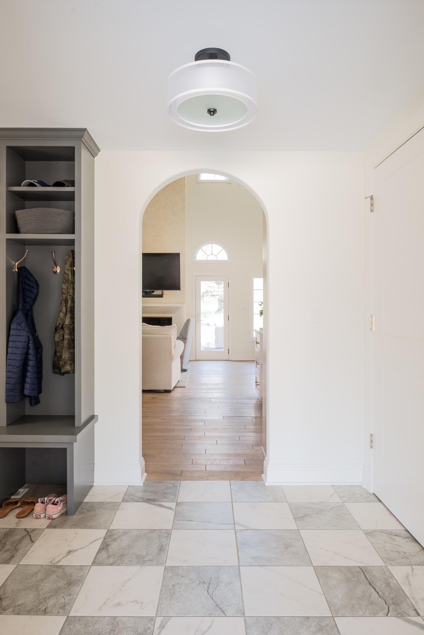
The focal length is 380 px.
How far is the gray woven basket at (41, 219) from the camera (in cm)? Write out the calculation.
Opposite edges: (16, 220), (74, 221)
Actual size across the view: about 36.3 cm
Size in pixels = sqrt((74 - 16)^2 + (221 - 220)^2) = 58 px
Depth = focal length * actual size / size in pixels = 380 * 36.3 / 58 = 237.8 cm
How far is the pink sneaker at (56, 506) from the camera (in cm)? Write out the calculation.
Opposite edges: (45, 515), (67, 499)
Actual size across the view: about 15.8 cm
Size in pixels = sqrt((67 - 45)^2 + (515 - 499)^2) = 27 px
Depth = focal length * actual size / size in pixels = 380 * 15.8 / 27 = 222.4 cm
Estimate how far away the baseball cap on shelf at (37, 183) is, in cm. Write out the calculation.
Opposite edges: (21, 184), (51, 184)
Actual size across the view: about 18.8 cm
Size in pixels = 51 - 21 = 30 px
Depth = focal length * actual size / size in pixels = 380 * 18.8 / 30 = 238.1 cm
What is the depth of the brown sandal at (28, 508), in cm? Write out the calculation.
Opposite edges: (16, 517), (37, 498)
Actual size across the view: about 17.0 cm
Size in pixels = sqrt((37 - 16)^2 + (517 - 498)^2) = 28 px
Depth = focal length * actual size / size in pixels = 380 * 17.0 / 28 = 230.7 cm
